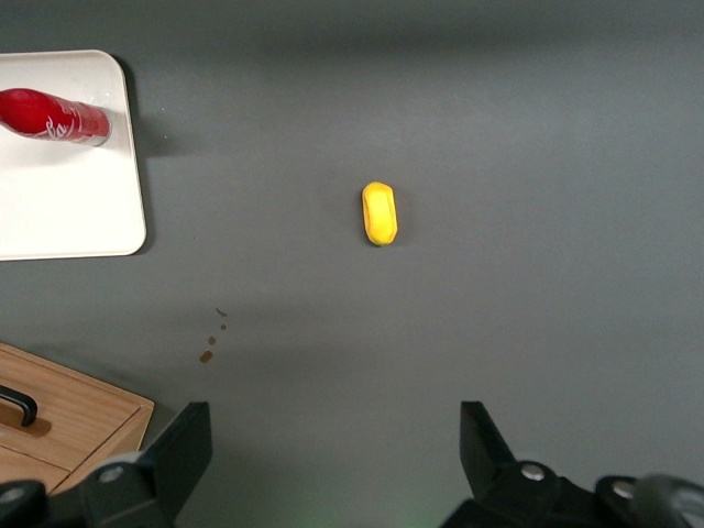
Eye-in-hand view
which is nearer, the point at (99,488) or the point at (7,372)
The point at (99,488)
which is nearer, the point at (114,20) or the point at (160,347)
The point at (114,20)
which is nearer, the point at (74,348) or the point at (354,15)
The point at (354,15)
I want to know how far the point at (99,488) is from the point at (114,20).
0.625 m
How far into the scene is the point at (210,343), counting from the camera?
0.617 m
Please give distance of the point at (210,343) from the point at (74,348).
0.204 m
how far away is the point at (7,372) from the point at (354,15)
0.661 m
